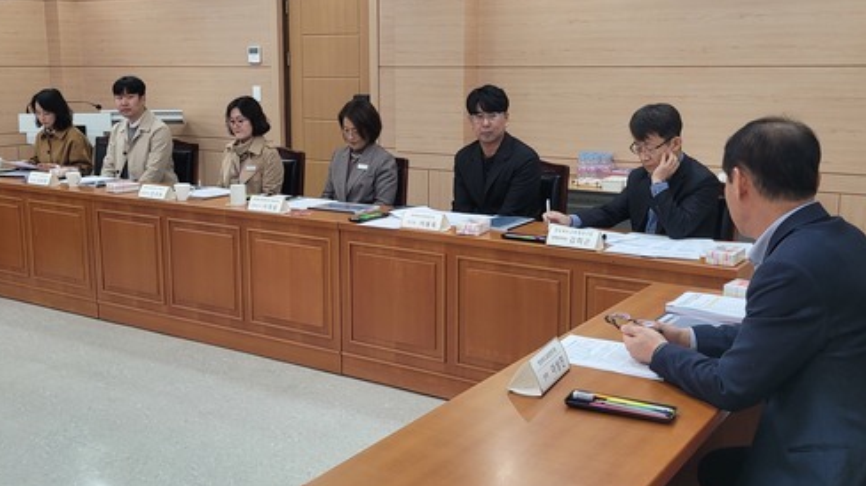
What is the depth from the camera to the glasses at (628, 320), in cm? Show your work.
Edge pixels: (604, 319), (662, 327)
True span across the line of sight ~ 14.4 cm
Apparent span = sqrt((662 - 604)**2 + (327 - 319)**2) = 59 px
Focal length ~ 930 px
Depth = focal length * true span / apparent span = 930 * 14.4 / 59 = 227.0 cm
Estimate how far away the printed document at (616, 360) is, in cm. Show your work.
Edge pixels: (568, 361), (659, 377)
True span across the line of sight ~ 22.7 cm
Apparent span = sqrt((659 - 568)**2 + (377 - 361)**2) = 92 px
Depth = focal length * true span / apparent span = 930 * 22.7 / 92 = 229.5 cm
